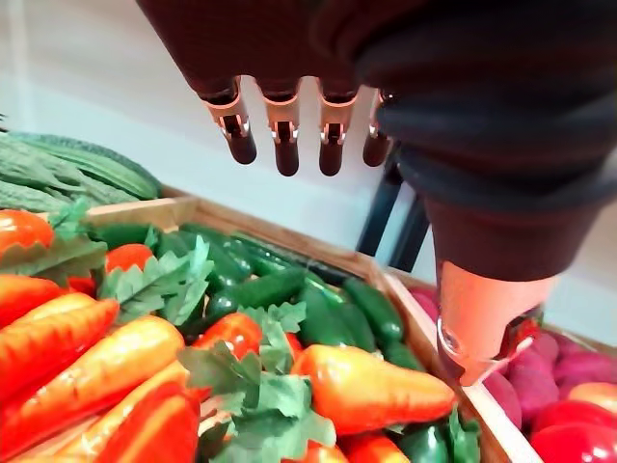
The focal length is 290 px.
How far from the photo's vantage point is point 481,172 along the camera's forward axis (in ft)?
0.22

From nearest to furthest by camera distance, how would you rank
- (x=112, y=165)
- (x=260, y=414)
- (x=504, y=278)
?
1. (x=504, y=278)
2. (x=260, y=414)
3. (x=112, y=165)

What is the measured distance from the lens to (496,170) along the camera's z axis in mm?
63

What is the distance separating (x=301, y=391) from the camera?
14.3 cm

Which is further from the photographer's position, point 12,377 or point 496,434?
point 496,434

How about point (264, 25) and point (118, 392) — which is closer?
point (264, 25)

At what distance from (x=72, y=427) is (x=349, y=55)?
0.621 feet

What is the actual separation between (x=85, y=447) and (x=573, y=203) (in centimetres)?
18.7

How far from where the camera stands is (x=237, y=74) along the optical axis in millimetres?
80

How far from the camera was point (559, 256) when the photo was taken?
86 mm

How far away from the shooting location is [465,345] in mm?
143

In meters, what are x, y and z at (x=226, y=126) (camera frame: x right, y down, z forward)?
(-0.044, -0.055, 0.142)

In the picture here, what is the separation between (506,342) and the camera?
0.449 feet

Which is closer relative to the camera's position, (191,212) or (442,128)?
(442,128)

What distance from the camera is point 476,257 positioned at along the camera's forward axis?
88 mm

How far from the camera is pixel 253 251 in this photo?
401 millimetres

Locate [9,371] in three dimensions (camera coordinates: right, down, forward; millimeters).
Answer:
(-126, 54, 117)

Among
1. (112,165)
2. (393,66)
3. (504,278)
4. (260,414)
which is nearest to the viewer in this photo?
(393,66)

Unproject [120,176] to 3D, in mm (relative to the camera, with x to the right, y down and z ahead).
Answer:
(-300, -98, 447)

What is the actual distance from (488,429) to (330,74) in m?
0.21

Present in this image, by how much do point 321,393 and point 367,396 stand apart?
2.5cm

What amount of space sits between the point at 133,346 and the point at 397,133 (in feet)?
0.55

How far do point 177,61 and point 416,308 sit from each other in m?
0.32
